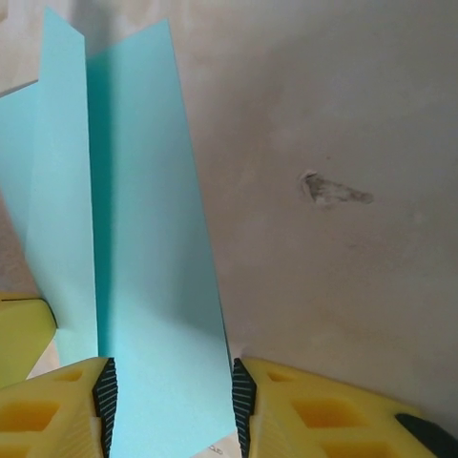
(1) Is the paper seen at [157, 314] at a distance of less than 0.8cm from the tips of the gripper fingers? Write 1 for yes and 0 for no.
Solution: 0
